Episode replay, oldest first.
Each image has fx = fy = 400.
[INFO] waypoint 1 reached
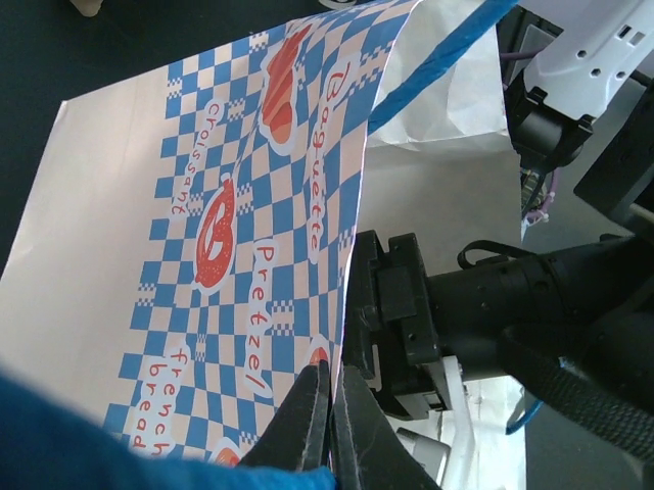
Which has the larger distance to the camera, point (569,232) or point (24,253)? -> point (569,232)
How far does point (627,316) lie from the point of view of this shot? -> about 151 mm
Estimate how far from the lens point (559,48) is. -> about 319 mm
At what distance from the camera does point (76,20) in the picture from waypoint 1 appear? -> about 434 mm
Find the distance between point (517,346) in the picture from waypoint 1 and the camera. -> about 166 mm
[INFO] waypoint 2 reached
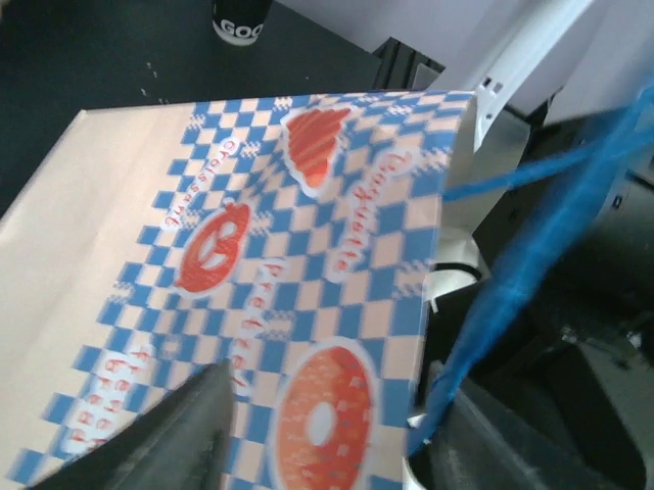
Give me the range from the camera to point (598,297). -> about 176 mm
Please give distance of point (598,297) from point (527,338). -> about 41 mm
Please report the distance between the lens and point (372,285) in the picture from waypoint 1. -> about 179 mm
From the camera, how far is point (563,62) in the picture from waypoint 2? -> about 581 mm
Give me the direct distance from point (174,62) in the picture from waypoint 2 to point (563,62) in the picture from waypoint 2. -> about 544 mm
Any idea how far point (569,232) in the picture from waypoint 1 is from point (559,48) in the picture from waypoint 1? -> about 261 mm
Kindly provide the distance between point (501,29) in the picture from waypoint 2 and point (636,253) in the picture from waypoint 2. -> about 221 mm
